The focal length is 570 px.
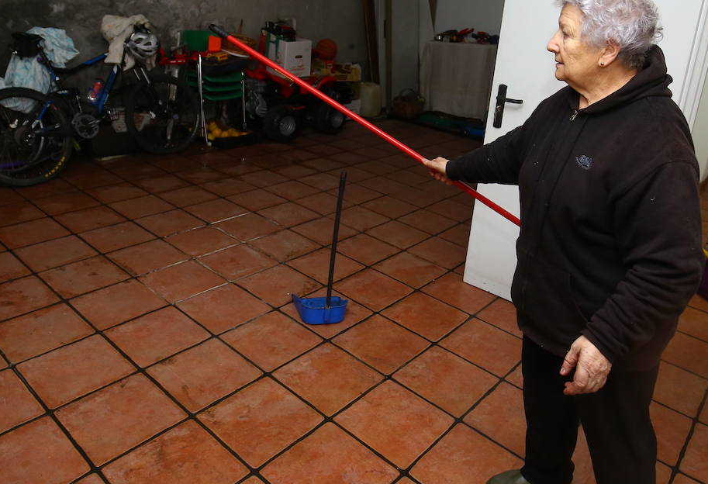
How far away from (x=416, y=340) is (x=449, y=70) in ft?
16.6

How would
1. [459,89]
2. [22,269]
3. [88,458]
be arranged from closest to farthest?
1. [88,458]
2. [22,269]
3. [459,89]

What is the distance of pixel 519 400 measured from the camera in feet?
7.94

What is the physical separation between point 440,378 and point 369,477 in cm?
65

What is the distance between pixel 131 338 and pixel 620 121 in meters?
2.06

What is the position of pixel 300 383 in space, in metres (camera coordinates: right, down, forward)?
(-0.22, 0.57, 2.34)

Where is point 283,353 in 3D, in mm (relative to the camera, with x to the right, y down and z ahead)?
(-315, 483, 2509)

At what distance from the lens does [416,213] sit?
4.27 meters

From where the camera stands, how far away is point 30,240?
3.18 meters

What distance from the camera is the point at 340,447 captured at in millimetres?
2060

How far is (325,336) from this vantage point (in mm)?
2674

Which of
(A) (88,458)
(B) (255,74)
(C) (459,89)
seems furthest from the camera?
(C) (459,89)

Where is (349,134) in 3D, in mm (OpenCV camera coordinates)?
(-66, -1194, 6308)

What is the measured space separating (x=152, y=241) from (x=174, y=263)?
0.32 m

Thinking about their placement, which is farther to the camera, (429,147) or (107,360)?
(429,147)

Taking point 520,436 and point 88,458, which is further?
point 520,436

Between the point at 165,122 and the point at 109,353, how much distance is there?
3.00 m

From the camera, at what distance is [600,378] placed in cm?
133

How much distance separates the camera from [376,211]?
4.23 meters

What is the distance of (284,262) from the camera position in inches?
130

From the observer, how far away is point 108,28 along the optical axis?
14.5 feet

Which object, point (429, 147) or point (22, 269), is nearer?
point (22, 269)

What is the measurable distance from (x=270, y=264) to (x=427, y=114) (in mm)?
4507
